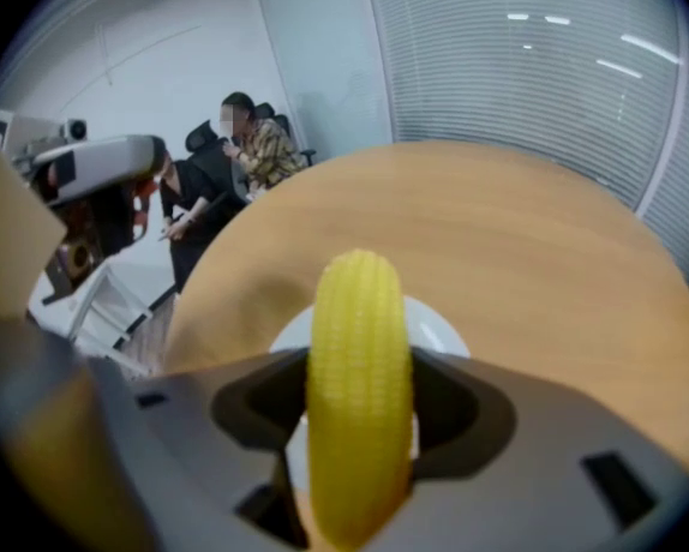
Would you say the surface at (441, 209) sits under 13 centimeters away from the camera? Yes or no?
No.
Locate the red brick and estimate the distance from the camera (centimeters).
Not visible.
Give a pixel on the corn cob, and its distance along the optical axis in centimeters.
(357, 379), 7.3 centimeters
